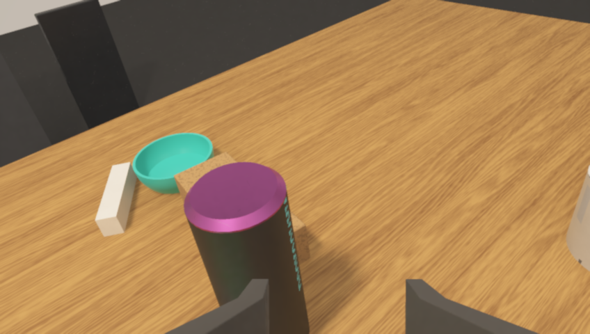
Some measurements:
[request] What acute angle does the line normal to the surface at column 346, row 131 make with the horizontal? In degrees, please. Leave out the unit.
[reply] 90
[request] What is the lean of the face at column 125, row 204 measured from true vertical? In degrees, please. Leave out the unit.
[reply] 0
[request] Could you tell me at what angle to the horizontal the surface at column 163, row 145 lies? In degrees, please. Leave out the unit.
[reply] 81
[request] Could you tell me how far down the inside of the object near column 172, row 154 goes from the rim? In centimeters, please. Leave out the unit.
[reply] 2
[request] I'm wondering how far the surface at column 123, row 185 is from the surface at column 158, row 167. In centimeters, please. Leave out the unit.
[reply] 6
